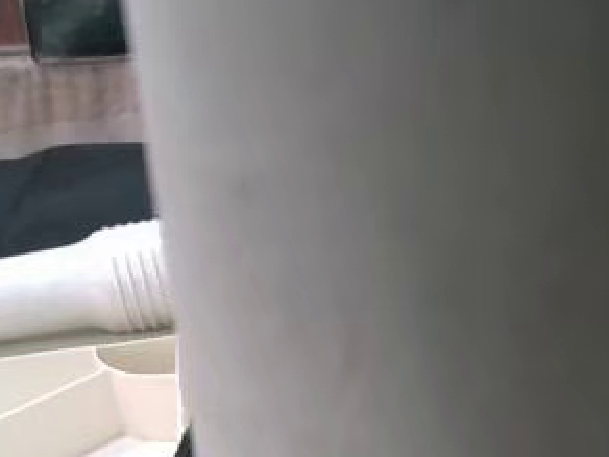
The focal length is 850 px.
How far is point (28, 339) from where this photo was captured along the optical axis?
0.337 meters

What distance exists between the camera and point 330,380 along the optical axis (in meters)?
0.053

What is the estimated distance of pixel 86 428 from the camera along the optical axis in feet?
1.013

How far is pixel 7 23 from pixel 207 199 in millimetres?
932

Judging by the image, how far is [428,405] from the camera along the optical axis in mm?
51

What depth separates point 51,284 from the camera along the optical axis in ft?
1.050

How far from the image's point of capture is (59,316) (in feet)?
1.064

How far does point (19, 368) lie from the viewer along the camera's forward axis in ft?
1.025

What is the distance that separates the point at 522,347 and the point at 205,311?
2.1 cm

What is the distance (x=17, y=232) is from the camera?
519 mm

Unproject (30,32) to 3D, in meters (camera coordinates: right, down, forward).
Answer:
(-0.277, -0.198, 0.898)

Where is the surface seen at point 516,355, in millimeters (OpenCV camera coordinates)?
(12, 7, 48)

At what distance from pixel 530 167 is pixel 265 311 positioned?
0.062ft

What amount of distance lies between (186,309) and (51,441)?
266mm

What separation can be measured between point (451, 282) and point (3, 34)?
946 millimetres

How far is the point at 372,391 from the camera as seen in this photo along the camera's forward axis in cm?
5.2

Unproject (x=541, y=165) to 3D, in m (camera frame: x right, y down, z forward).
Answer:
(0.013, -0.003, 0.045)
